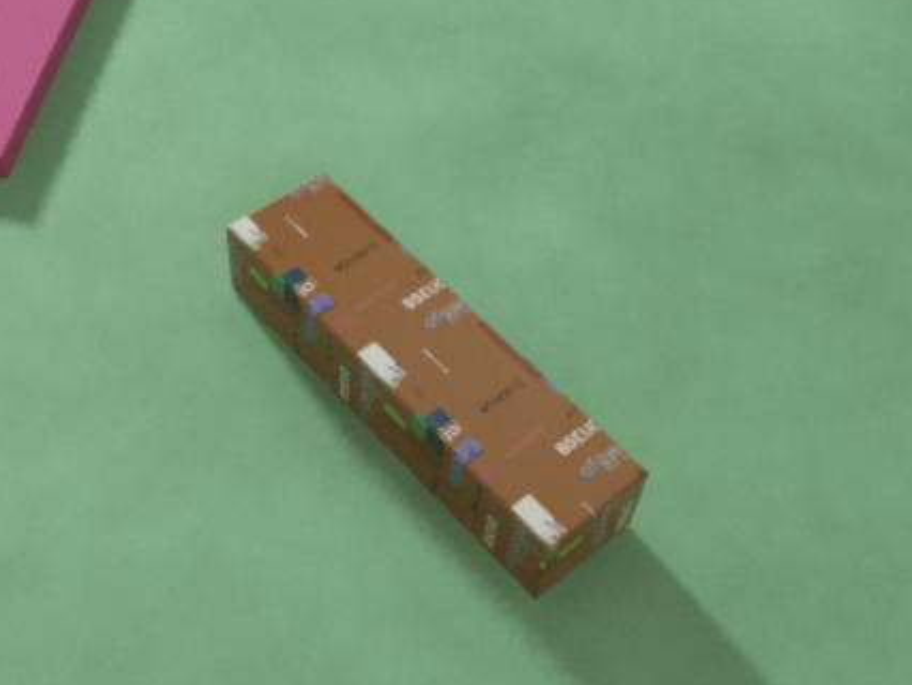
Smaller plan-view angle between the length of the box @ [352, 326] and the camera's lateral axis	48°
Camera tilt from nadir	37°
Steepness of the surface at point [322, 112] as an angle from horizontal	0°
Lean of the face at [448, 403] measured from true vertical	90°
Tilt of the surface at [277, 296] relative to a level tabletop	89°
